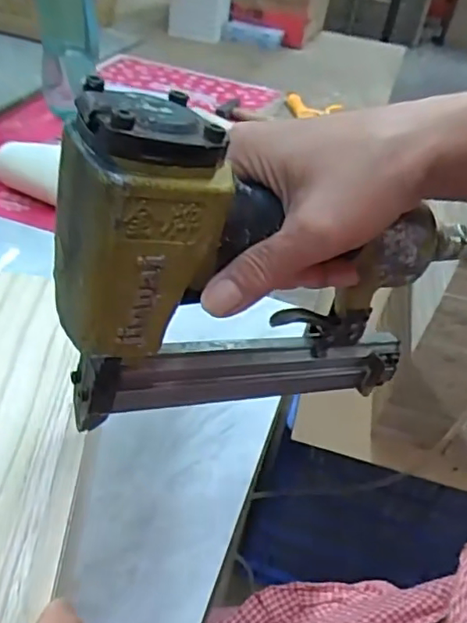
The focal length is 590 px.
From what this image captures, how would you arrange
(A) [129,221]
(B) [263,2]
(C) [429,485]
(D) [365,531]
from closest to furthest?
1. (A) [129,221]
2. (C) [429,485]
3. (D) [365,531]
4. (B) [263,2]

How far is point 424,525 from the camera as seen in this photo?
2.873 ft

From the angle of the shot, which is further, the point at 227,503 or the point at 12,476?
the point at 227,503

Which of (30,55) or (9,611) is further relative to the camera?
(30,55)

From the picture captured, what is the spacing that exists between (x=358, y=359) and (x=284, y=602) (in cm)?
17.4

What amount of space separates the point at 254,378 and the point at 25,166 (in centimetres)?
46.8

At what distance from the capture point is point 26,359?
1.156 feet

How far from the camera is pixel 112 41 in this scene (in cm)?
128.8

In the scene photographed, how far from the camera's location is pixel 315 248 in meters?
0.257

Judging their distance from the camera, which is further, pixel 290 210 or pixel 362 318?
pixel 362 318

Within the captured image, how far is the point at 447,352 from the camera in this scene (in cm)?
72.6

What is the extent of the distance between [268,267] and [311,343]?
0.355ft

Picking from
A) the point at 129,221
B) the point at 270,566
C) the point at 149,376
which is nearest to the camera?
the point at 129,221

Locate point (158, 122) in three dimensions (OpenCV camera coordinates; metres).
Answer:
(-0.027, -0.068, 0.217)

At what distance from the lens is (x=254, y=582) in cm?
102.6

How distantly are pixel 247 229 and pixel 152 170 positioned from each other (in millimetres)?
61

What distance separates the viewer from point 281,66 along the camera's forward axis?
1.402m

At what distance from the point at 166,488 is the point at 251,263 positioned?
184 mm

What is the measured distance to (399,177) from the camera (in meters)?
0.255

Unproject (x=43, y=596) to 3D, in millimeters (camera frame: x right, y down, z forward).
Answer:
(-83, 124, 243)

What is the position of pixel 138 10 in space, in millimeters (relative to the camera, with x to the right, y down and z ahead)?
(-254, -795, 1613)

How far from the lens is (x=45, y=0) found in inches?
38.95

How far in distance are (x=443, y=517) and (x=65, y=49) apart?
2.881 ft
